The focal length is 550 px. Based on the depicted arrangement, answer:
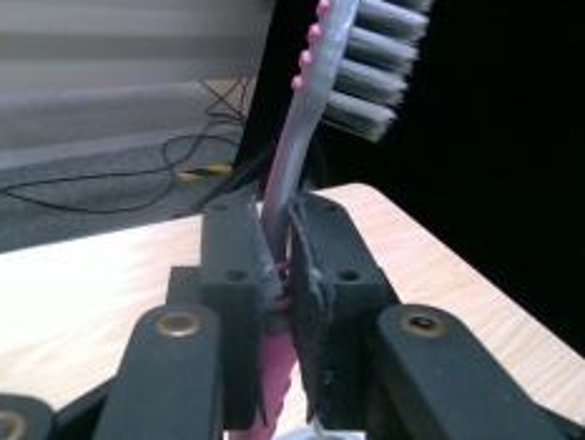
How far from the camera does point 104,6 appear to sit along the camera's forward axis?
56.11 inches

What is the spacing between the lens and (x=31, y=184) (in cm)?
151.8

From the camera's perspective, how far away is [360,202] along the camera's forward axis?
2.230ft

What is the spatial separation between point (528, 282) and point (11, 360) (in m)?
1.12

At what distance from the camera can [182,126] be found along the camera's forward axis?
206.5cm

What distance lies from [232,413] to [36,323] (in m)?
0.35

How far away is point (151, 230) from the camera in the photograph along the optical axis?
1.662 feet

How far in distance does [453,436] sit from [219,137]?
2125 millimetres

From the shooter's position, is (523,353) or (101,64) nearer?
(523,353)

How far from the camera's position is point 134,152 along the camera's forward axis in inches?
72.59

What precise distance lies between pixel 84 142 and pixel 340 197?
54.45 inches

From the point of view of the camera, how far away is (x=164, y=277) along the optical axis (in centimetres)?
46.2

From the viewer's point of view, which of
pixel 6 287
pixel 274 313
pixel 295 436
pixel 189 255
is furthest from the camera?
pixel 189 255

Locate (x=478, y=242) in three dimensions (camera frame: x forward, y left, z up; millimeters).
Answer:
(1303, -413, -50)

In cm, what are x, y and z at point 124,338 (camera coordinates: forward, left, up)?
(39.9, 12.7, -8.9)

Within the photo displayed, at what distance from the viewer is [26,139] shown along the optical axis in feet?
5.41

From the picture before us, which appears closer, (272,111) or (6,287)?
(6,287)

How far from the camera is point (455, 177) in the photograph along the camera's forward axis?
4.331ft

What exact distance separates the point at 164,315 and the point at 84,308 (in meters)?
0.37

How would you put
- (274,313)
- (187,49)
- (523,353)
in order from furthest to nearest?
(187,49) > (523,353) > (274,313)

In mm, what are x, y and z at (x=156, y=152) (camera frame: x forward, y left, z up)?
(1894, 488, 242)

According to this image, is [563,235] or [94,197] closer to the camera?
[563,235]

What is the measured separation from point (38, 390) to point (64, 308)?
75 mm
